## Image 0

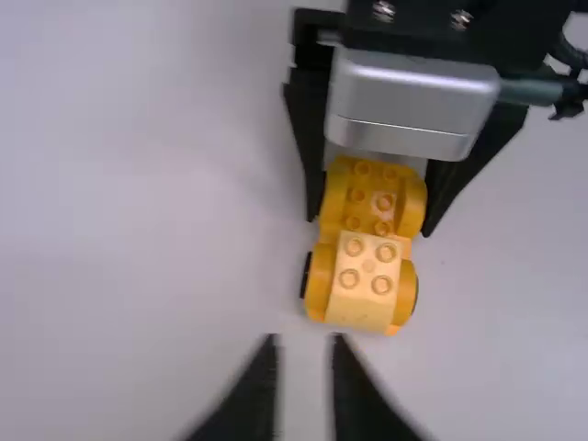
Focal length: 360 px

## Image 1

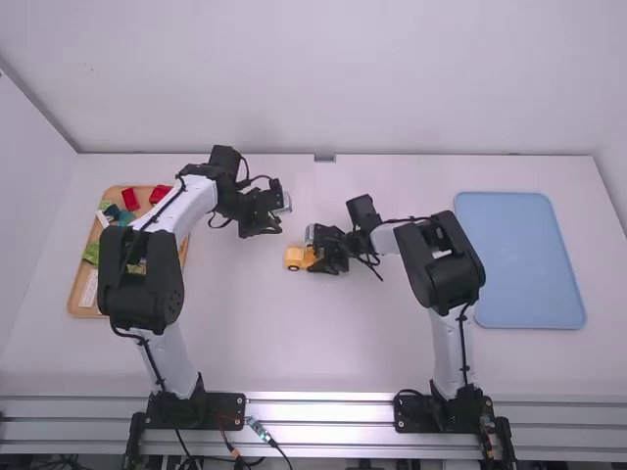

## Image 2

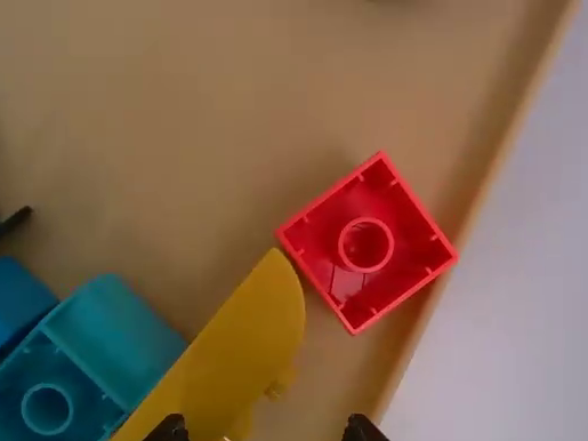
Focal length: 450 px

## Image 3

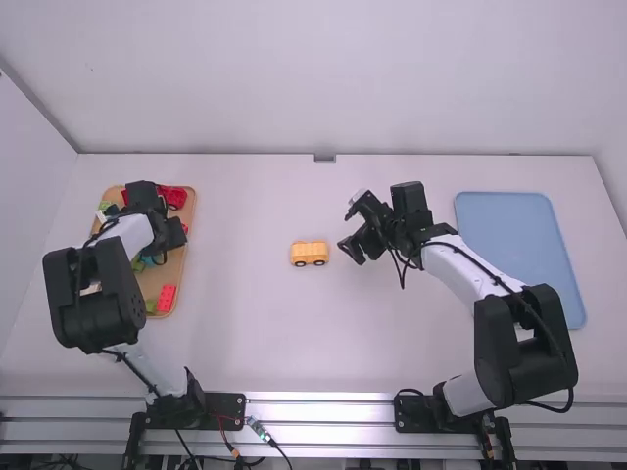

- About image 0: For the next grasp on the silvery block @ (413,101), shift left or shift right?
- right
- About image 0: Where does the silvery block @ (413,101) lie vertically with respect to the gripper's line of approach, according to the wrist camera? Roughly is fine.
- Just 6 centimeters up.
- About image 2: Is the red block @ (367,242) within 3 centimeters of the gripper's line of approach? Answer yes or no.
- No.
